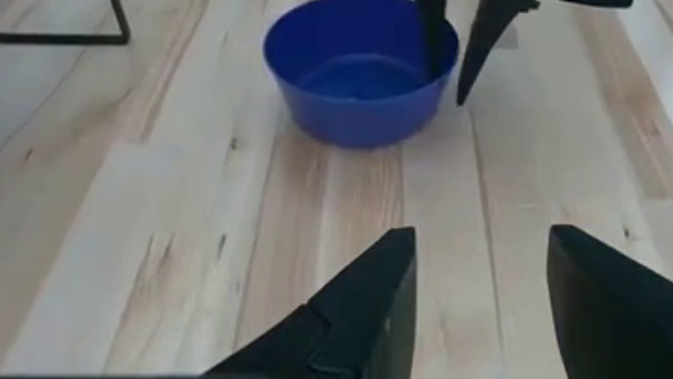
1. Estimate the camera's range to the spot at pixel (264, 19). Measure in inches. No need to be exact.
19 inches.
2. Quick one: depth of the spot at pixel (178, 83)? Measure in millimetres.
Roughly 431 millimetres.
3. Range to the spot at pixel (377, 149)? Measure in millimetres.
Its depth is about 372 millimetres.
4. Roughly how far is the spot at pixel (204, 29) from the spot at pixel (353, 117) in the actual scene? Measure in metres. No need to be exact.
Approximately 0.19 metres.
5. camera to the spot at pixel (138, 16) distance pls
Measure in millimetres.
It's 496 millimetres away.
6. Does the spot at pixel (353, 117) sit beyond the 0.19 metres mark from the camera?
yes
